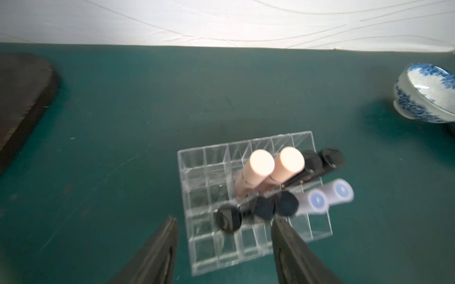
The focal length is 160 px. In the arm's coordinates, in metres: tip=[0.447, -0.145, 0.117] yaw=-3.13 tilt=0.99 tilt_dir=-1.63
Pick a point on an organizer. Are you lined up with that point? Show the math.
Organizer: pixel (201, 195)
Where the gripper would land if lowered straight down: (218, 229)
Offset right in the picture ≈ -0.019 m
Offset up in the picture ≈ 0.036 m
Picture right, in the arm's axes = (cos(yaw), sin(yaw)) = (cos(-3.13), sin(-3.13)) = (-1.000, -0.012)
Picture up, in the arm's axes = (-sin(yaw), cos(yaw)) = (0.012, -1.000)
Move = offset right · picture right + offset up · picture up = -0.019 · (-1.000, -0.012) + 0.036 · (0.012, -1.000) = (0.019, -0.036) m
Goal = tip + move = (0.447, -0.145) + (0.019, -0.036) = (0.466, -0.181) m
Length of the move = √(0.019² + (-0.036)²) = 0.041 m
Lined up (within 0.02 m)? 0.041 ≥ 0.02, so no
